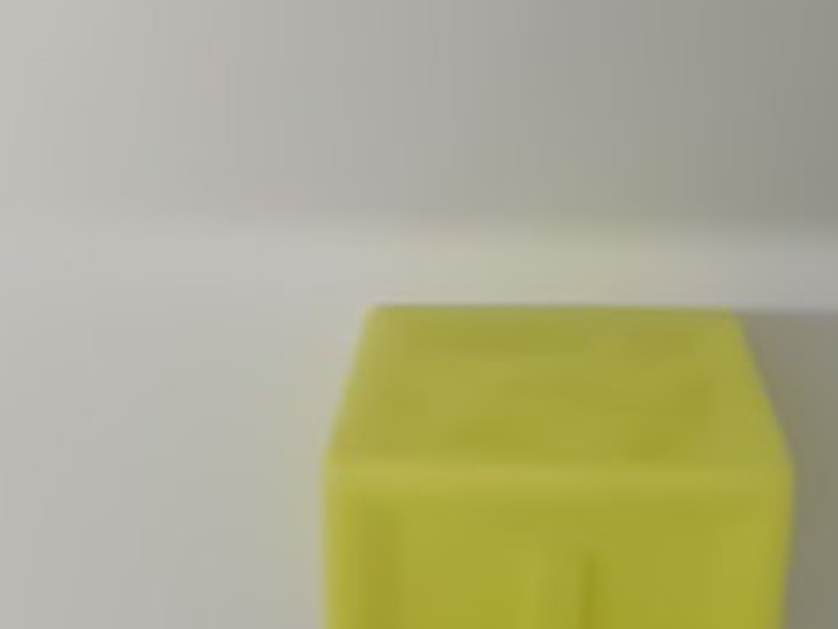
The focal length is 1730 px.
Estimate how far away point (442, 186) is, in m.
0.240
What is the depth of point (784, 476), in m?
0.195
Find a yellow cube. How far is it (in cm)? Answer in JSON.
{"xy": [562, 480], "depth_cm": 19.5}
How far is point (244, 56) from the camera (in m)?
0.235
